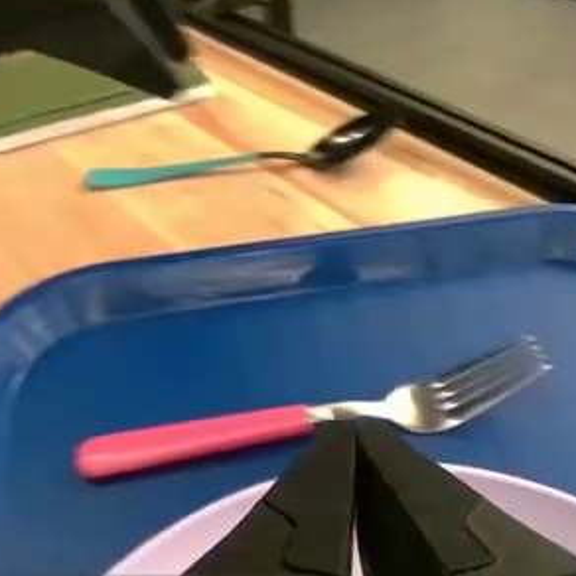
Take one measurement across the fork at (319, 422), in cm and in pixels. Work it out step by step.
Real size ≈ 20.8 cm
Opposite edges: (83, 477), (548, 369)
Apparent size = √((548 - 83)² + (477 - 369)²) = 477 px
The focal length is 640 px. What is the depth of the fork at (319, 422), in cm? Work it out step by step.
Depth = focal length · real size / apparent size = 640 · 20.8 / 477 = 27.9 cm
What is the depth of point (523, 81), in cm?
223.1
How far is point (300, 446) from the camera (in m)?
0.269
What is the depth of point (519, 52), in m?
2.381
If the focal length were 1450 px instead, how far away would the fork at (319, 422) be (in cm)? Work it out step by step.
Depth = focal length · real size / apparent size = 1450 · 20.8 / 477 = 63.2 cm
